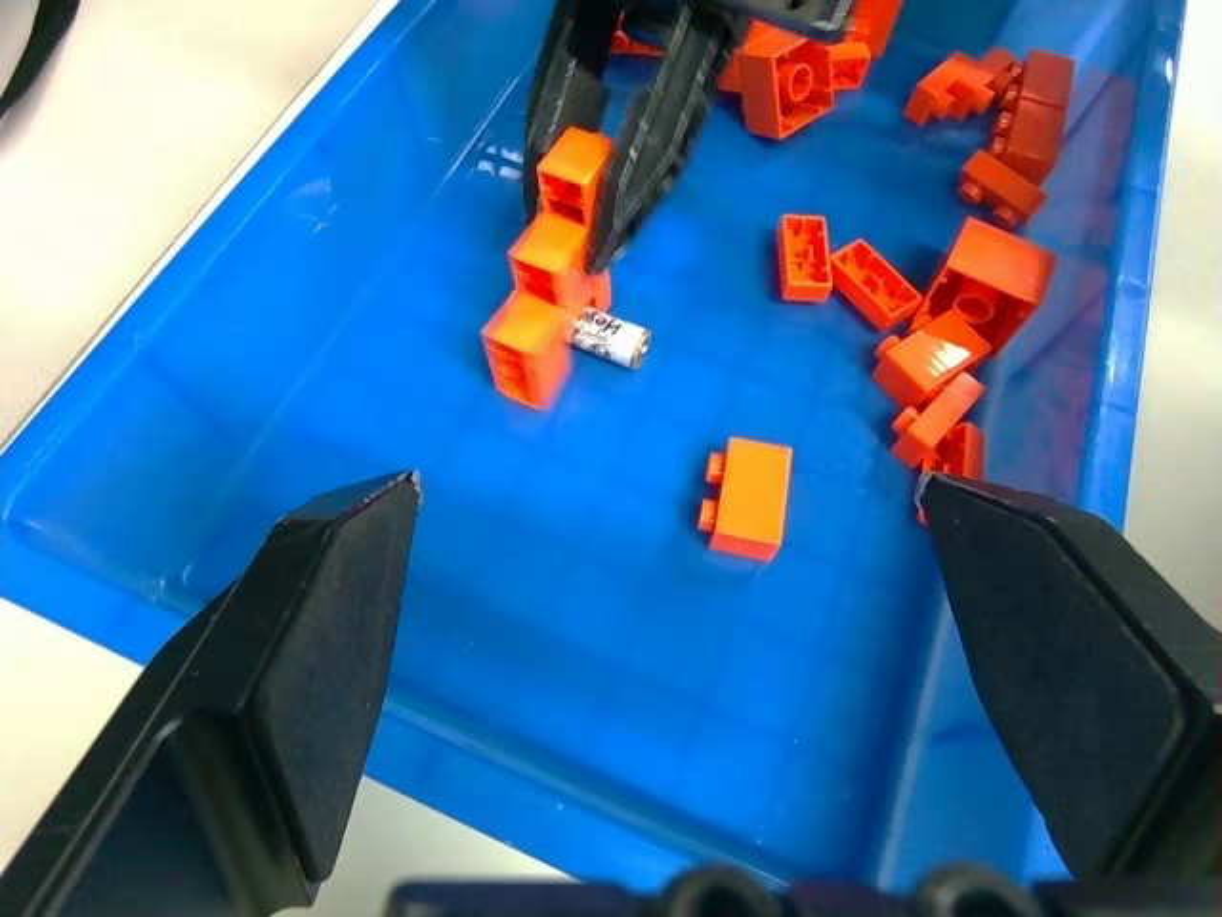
the battery span: 1 inch
